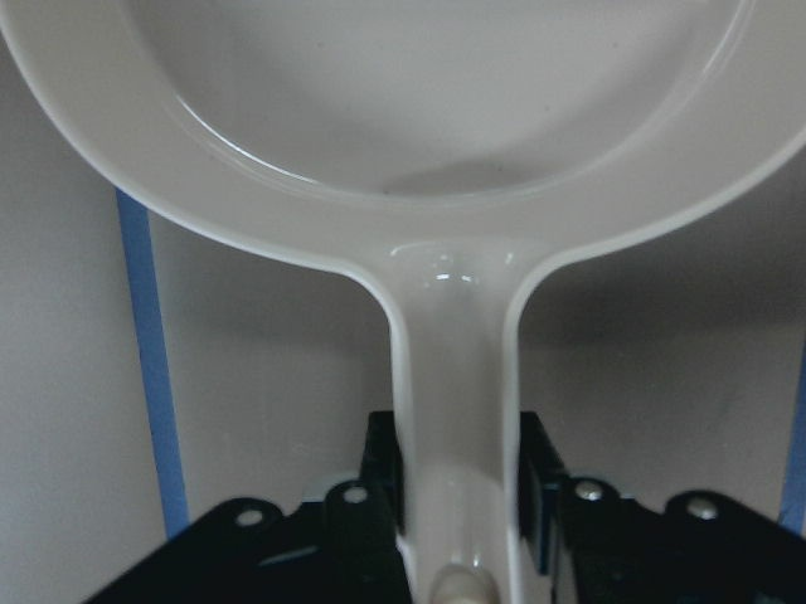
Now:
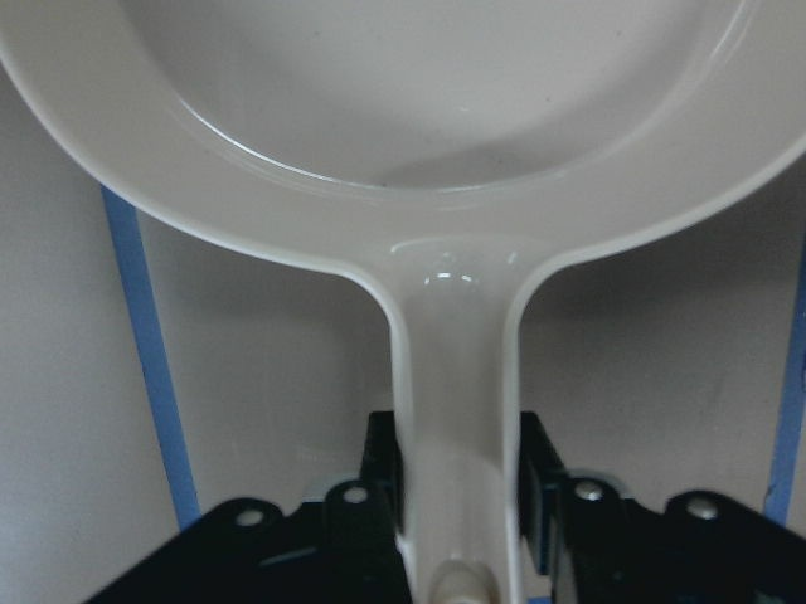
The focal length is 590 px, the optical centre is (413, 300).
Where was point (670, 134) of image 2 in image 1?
[675, 137]
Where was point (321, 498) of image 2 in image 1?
on the gripper
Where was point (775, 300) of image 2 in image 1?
[784, 313]
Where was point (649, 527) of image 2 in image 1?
on the gripper
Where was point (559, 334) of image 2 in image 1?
[563, 342]
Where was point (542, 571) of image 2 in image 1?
on the gripper
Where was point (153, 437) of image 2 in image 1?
[148, 437]
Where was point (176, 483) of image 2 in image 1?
[170, 486]
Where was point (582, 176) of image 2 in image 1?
[586, 179]
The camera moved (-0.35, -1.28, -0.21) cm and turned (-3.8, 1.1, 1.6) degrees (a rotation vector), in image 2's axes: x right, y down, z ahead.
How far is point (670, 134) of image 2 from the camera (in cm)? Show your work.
Match in image 1: (675, 137)
Lens distortion: small
With the camera's turn undone = (675, 137) rotated by (3.8, -1.1, -1.6) degrees = (662, 88)
Parallax in y = 88 - 134 = -46 px
Pixels from centre = 88 - 300 = -212 px
Depth = (focal length × move down - pixels from centre × move ahead) / parallax = (590 × (-1.28) - (-212) × (-0.21)) / (-46) = (-755.2 - 44.52) / (-46) = -799.72 / (-46) = 17.4 cm
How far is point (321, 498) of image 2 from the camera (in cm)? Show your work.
Match in image 1: it moves with the camera, so can't triangulate
Estimated depth ≈ 11.0 cm
